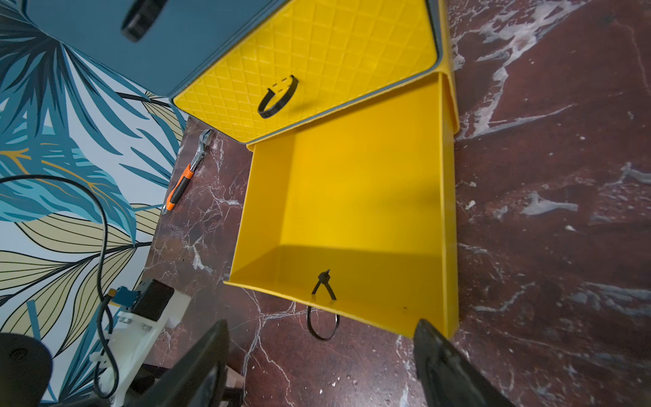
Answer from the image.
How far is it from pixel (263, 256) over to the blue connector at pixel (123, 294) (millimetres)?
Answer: 132 millimetres.
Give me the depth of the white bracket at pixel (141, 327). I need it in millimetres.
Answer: 210 millimetres.
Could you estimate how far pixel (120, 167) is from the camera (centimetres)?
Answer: 54.8 centimetres.
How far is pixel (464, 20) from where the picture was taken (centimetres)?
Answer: 21.6 centimetres.
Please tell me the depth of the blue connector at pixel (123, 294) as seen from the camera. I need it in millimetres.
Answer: 217 millimetres.
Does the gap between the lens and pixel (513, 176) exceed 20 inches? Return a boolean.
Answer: False
